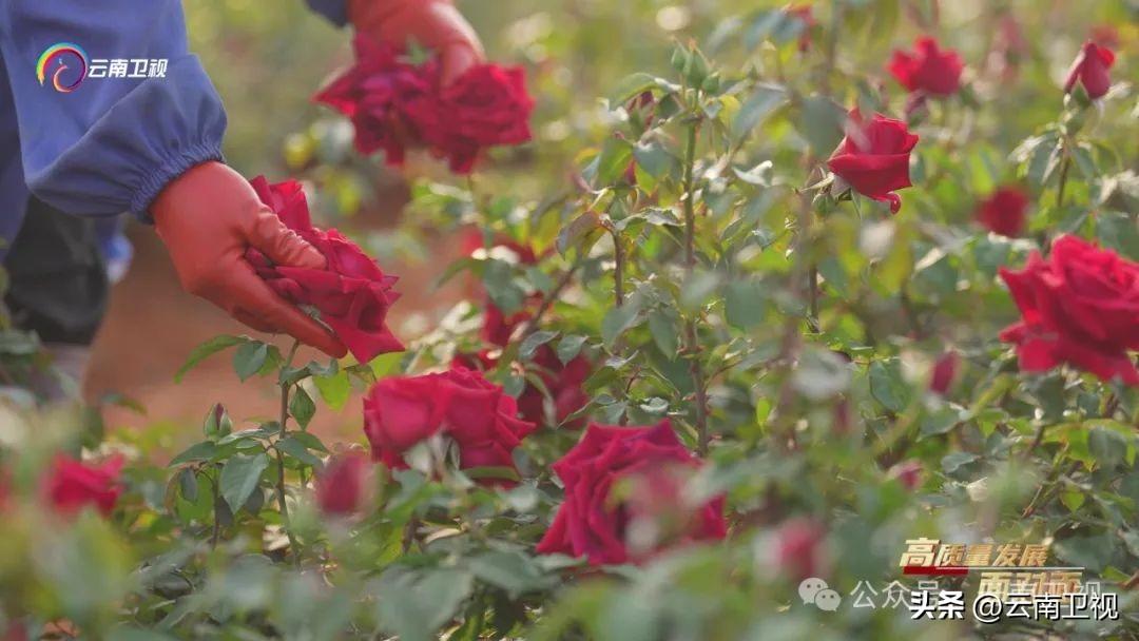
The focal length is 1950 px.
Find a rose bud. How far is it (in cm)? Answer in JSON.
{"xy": [874, 157], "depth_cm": 132.2}
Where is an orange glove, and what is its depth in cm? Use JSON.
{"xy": [221, 246], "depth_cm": 135.9}
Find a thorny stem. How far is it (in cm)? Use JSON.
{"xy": [689, 269], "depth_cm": 137.7}
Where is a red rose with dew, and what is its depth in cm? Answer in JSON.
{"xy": [628, 496], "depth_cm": 112.8}
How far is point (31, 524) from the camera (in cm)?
100.0
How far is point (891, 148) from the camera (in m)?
1.339
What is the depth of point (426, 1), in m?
1.853
